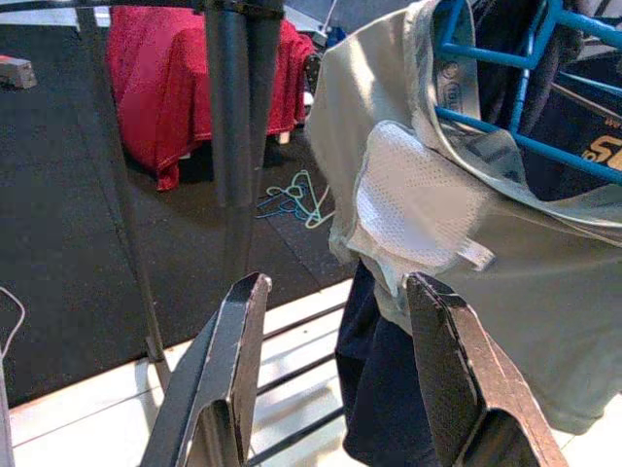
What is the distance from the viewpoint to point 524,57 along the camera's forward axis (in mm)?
224

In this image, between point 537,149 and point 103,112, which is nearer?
point 537,149

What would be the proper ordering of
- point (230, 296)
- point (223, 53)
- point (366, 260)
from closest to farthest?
point (230, 296) < point (223, 53) < point (366, 260)

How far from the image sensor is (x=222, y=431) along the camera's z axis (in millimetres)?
67

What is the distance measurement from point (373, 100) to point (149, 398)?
0.804m

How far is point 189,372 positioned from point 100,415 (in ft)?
2.965

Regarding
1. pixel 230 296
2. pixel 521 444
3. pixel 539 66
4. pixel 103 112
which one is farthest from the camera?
pixel 103 112

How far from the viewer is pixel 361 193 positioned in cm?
33.0

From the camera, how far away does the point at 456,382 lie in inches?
2.93

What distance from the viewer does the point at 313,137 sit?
1.342 feet

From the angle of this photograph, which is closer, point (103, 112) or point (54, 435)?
point (103, 112)

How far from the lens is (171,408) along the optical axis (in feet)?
0.220

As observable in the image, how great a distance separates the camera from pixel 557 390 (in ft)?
0.947

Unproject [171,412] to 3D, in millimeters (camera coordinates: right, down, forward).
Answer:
(-24, 31, 66)

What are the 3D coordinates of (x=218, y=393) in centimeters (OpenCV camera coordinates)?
(-1.7, 2.8, 6.8)

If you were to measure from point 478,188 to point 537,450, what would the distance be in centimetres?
19.7

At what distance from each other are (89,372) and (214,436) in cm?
96.3

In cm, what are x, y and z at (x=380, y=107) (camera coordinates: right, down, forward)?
(5.3, -9.8, 30.8)

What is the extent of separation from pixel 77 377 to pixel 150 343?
0.223 m

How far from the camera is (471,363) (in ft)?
0.237

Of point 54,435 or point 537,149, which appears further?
point 54,435

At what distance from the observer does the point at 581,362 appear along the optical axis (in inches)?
10.65

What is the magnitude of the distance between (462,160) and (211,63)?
15.4 cm
